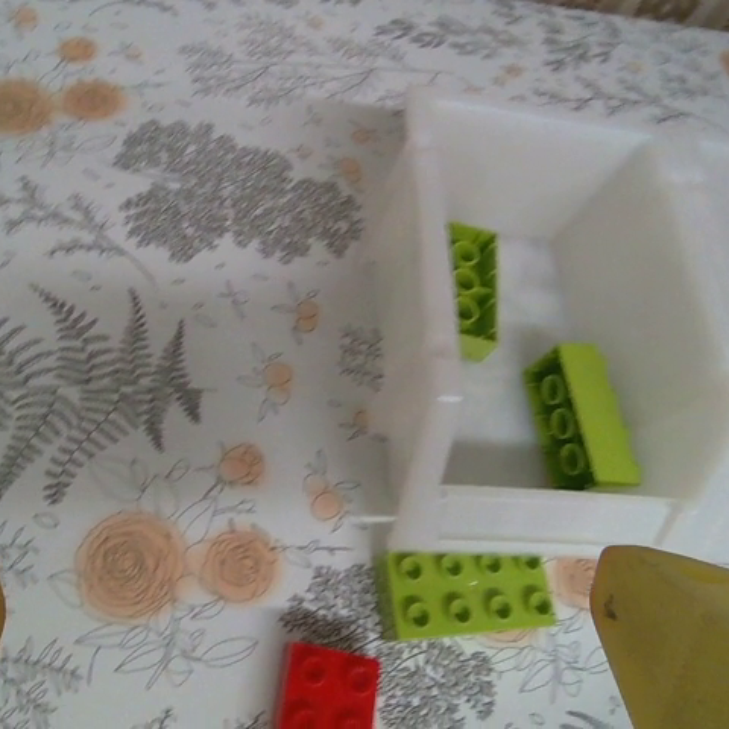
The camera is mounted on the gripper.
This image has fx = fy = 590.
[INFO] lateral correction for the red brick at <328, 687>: right
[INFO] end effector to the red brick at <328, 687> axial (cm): 6
